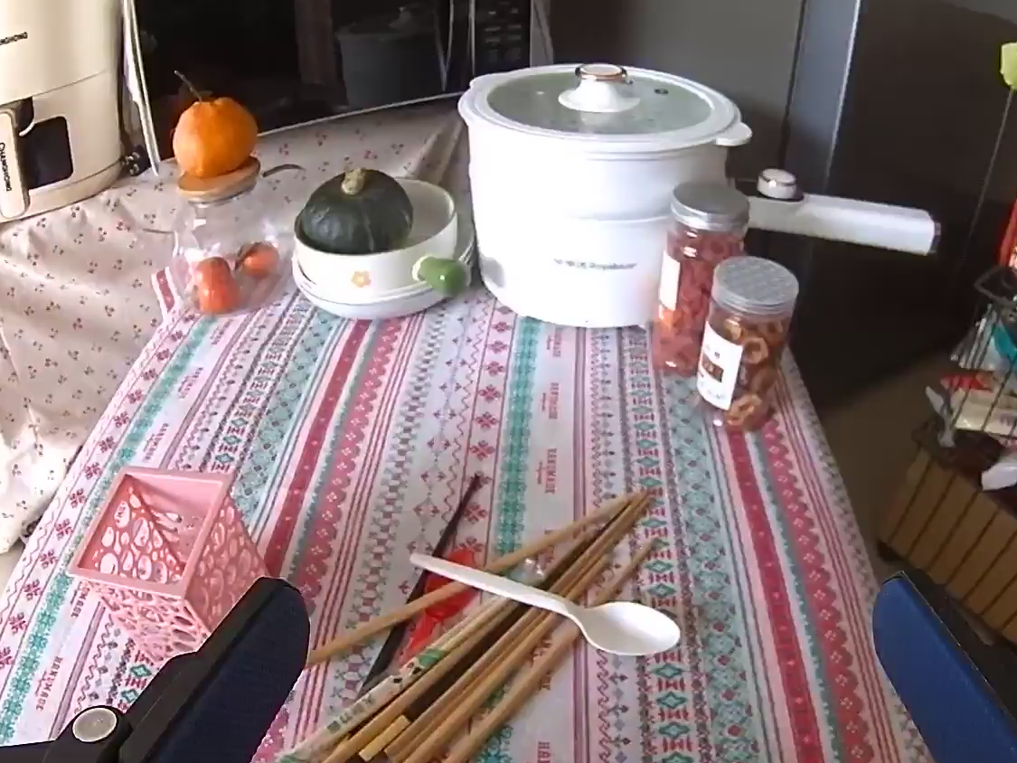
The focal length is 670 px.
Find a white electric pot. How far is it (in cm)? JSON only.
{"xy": [580, 157], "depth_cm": 46.6}
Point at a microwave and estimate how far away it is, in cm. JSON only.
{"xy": [309, 6], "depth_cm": 58.0}
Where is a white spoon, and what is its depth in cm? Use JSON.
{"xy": [630, 630], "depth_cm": 35.7}
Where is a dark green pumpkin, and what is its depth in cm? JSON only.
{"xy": [359, 210], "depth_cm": 54.1}
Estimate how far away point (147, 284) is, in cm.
67.3
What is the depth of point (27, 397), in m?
0.618
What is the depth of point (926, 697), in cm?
8.4
